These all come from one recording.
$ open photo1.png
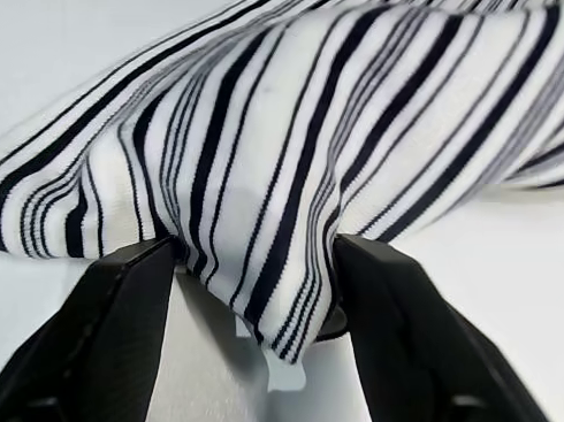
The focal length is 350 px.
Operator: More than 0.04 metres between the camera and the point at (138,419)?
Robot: yes
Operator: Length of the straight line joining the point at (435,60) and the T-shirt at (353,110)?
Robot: 0.026 metres
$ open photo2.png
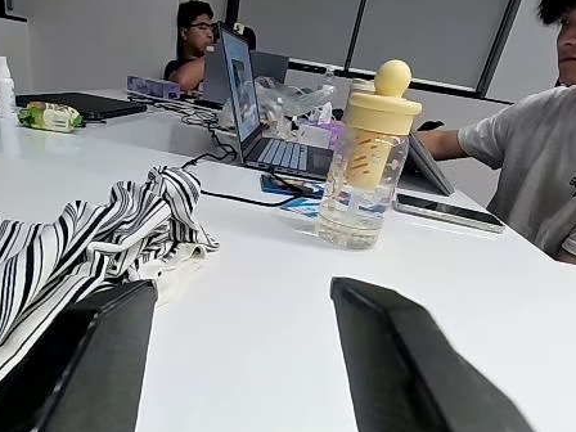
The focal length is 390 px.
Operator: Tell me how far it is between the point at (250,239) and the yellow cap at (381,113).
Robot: 0.189 metres
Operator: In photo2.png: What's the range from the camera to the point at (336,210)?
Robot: 0.462 metres
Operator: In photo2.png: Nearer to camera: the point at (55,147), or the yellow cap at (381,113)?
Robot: the yellow cap at (381,113)
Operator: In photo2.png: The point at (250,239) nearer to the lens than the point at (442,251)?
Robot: yes
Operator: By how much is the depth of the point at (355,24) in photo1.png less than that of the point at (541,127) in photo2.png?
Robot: 0.871 metres
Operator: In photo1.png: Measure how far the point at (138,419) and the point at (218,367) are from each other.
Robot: 0.027 metres
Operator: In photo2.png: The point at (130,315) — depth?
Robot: 0.081 metres
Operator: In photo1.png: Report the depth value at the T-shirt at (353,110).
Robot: 0.098 metres
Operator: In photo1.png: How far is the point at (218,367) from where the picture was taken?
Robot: 0.094 metres
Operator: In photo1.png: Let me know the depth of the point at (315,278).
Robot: 0.087 metres
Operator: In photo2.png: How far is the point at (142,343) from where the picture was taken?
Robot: 0.089 metres
